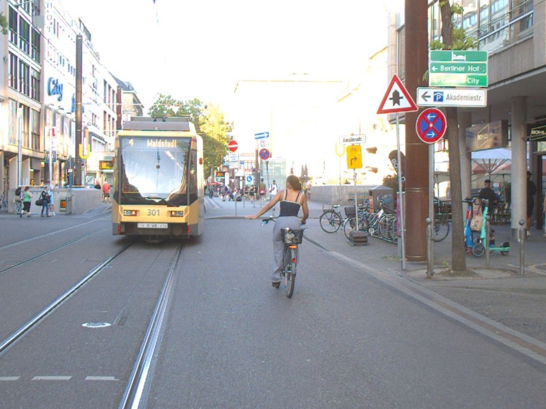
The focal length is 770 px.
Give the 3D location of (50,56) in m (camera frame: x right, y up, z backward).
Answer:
(-20.39, 12.96, -69.21)

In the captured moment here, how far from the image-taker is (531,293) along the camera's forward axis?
465 inches

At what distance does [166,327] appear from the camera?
8.58m

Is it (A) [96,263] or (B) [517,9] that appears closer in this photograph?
(A) [96,263]

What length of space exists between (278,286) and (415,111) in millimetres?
5227

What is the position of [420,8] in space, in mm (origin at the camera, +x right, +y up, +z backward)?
(3182, 4046, -16667)

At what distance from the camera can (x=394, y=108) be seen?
49.4 ft

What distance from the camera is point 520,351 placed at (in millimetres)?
7738

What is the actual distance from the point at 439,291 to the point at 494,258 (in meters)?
5.33

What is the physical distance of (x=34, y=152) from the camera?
64.8m

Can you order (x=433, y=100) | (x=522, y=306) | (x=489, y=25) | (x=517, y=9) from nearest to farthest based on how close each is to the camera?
(x=522, y=306)
(x=433, y=100)
(x=517, y=9)
(x=489, y=25)

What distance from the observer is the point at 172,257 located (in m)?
17.4

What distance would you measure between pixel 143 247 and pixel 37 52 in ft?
171

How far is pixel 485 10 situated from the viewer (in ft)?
70.0

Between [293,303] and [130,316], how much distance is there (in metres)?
2.35

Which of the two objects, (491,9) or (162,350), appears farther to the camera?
(491,9)

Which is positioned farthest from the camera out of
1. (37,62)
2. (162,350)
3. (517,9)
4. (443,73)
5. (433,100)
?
(37,62)

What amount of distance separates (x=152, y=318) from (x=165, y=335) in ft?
3.71

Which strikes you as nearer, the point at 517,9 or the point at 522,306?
the point at 522,306

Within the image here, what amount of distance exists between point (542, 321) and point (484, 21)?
537 inches

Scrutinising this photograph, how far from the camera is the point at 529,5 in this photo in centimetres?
1833

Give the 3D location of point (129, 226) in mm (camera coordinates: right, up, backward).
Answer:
(-3814, -559, -20156)

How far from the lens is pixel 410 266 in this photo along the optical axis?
15.5 meters
